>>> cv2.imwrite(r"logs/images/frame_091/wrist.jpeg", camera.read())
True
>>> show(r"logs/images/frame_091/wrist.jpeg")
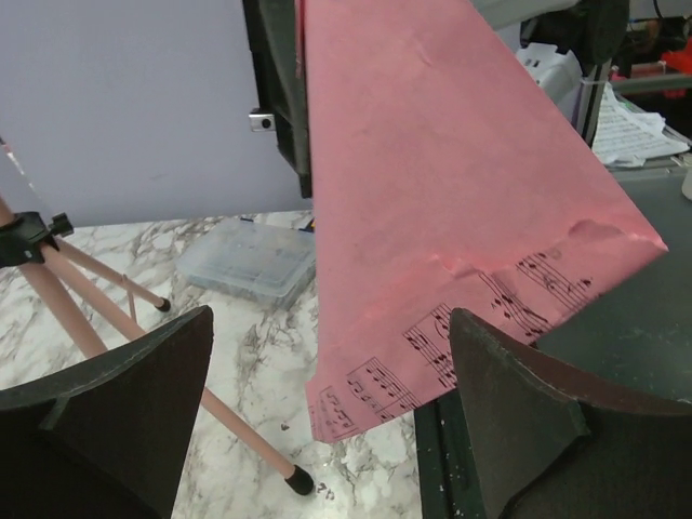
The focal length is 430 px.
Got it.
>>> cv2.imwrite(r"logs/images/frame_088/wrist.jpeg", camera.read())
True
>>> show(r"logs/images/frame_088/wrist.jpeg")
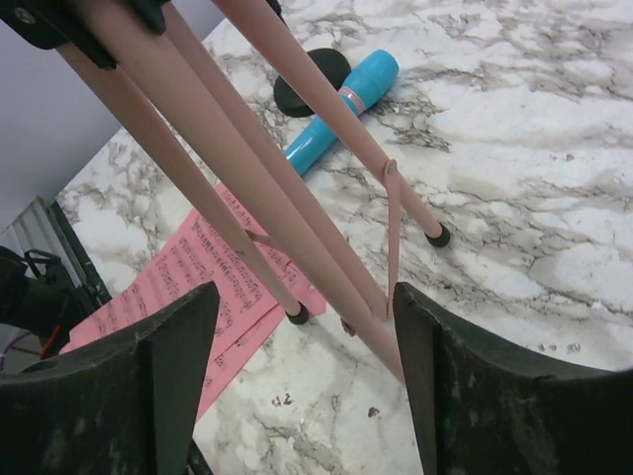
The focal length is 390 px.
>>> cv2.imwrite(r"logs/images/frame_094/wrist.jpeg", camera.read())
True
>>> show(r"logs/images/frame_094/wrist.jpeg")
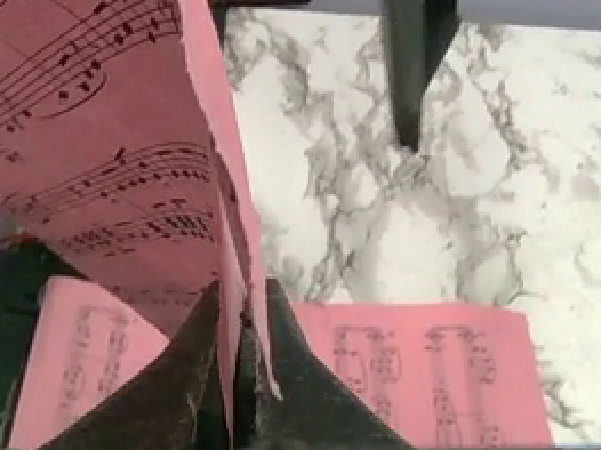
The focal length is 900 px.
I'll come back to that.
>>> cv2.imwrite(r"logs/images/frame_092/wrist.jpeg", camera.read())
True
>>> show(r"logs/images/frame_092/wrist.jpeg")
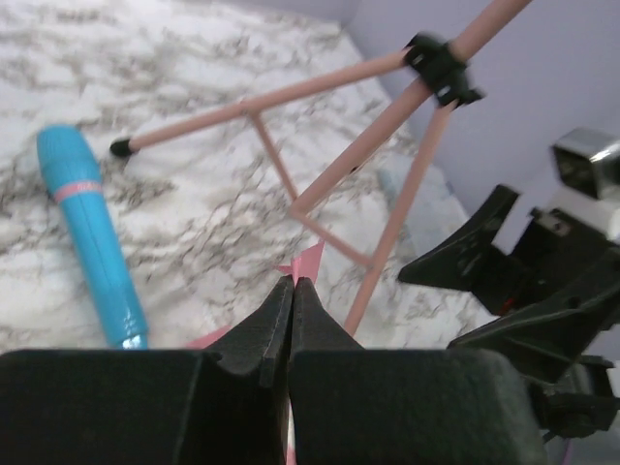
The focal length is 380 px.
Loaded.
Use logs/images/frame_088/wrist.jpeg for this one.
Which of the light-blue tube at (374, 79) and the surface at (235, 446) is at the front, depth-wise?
The surface at (235, 446)
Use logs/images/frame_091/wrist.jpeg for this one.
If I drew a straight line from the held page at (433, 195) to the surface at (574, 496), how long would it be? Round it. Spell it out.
Ten centimetres
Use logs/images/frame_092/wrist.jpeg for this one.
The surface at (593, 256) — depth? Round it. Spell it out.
Twenty-five centimetres
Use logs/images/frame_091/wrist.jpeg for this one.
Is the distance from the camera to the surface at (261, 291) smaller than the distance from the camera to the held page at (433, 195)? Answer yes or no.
No
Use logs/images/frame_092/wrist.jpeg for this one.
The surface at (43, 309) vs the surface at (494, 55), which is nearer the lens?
The surface at (43, 309)
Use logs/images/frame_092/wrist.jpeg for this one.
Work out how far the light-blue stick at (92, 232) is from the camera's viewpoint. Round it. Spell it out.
Thirty-one centimetres
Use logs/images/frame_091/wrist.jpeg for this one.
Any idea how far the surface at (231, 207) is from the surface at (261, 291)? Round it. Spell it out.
Thirty-three centimetres
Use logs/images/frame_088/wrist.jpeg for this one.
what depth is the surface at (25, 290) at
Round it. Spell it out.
Forty-seven centimetres
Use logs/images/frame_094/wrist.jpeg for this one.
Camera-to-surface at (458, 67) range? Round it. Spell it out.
Seventy-four centimetres
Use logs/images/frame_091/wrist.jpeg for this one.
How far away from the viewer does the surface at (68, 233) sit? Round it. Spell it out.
Thirty-four centimetres
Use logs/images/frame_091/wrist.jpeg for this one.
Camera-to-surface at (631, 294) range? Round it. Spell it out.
Fifty-five centimetres
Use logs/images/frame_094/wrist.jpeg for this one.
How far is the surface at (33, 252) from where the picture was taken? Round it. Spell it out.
Fifty-seven centimetres
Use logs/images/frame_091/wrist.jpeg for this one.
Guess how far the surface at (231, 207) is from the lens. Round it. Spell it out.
Eighty-six centimetres
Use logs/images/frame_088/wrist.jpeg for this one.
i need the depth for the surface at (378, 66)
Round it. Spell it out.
Forty-three centimetres
